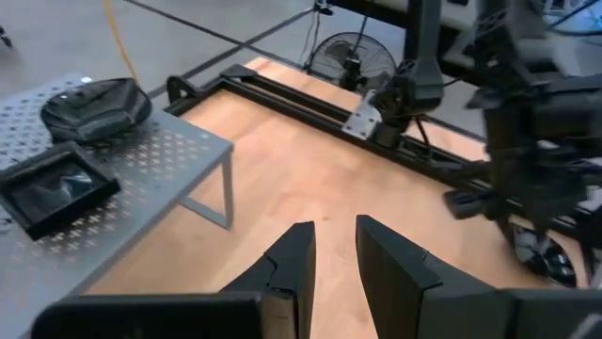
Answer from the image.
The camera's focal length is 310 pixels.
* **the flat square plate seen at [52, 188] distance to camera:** 22.7 cm.
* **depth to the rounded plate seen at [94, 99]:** 29.3 cm.
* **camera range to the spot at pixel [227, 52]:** 253.6 cm.
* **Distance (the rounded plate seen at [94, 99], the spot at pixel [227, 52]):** 246.8 cm.
